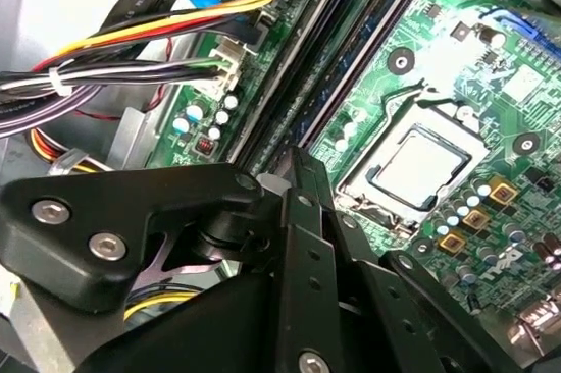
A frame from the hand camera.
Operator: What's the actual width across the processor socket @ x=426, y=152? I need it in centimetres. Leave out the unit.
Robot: 6.6
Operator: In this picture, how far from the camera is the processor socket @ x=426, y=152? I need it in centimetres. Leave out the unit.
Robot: 19.3
